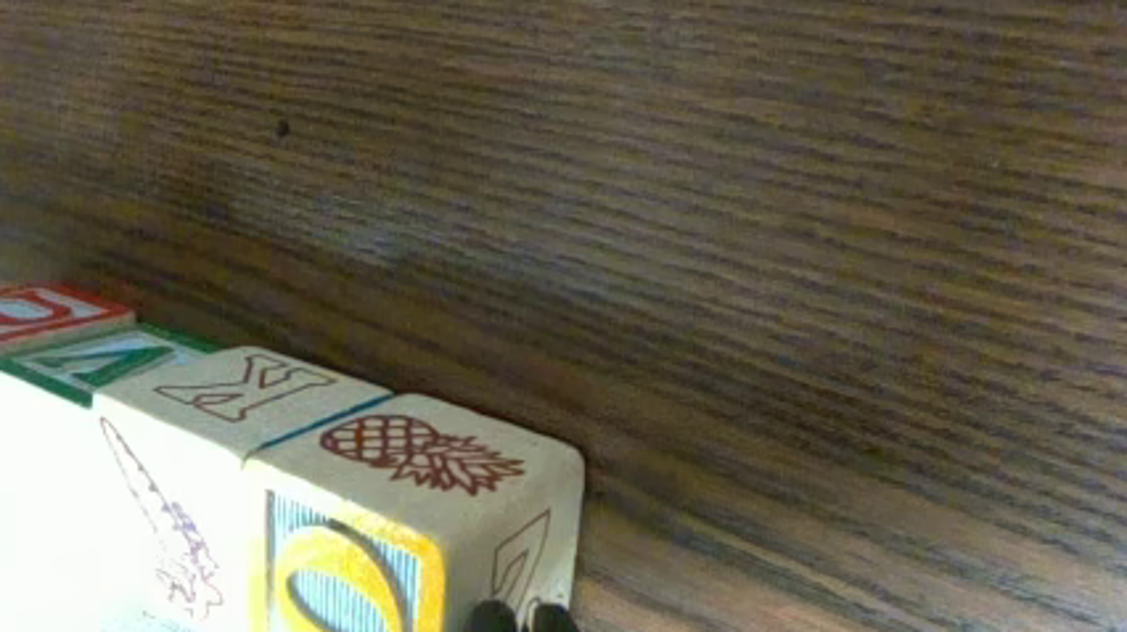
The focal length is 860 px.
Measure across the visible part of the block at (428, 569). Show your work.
Actual size ~ 4.1 cm
Edges: (249, 578), (574, 562)
Size in the image = sqrt((574 - 249)**2 + (578 - 562)**2) = 325 px
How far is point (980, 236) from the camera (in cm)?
8.4
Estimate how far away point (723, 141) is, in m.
0.095
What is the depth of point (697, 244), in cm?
10.0
